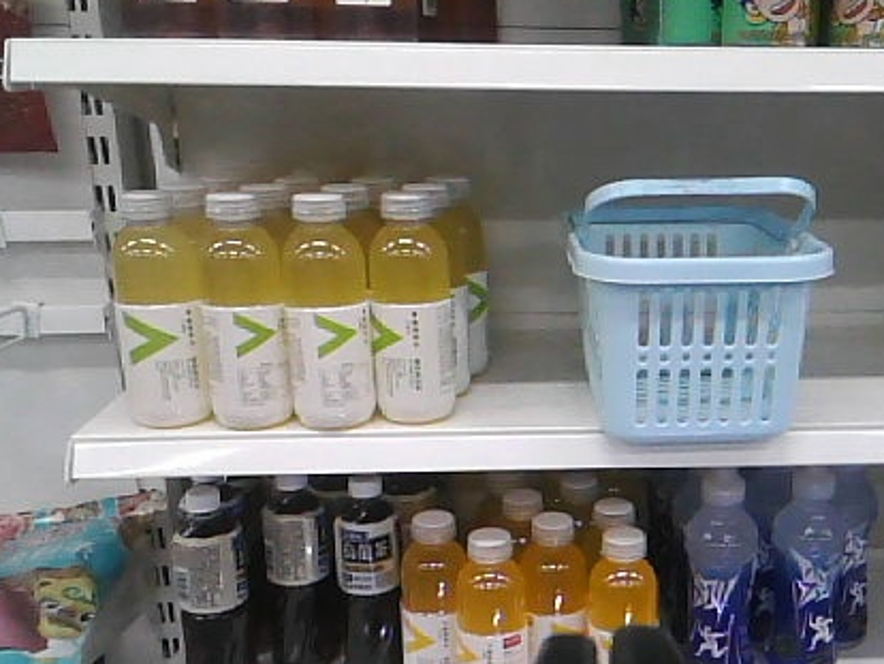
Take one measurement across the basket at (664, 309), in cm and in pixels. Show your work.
Real size: about 17.0 cm
Edge pixels: (581, 309), (806, 309)
Size in pixels = 806 - 581 = 225 px
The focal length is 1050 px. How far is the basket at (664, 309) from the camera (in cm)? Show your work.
Depth = focal length * real size / size in pixels = 1050 * 17.0 / 225 = 79.3 cm
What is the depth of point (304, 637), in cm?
99.9
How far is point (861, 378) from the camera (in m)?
0.99
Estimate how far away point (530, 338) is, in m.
1.13
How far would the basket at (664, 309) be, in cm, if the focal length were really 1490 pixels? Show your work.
Depth = focal length * real size / size in pixels = 1490 * 17.0 / 225 = 112.6 cm
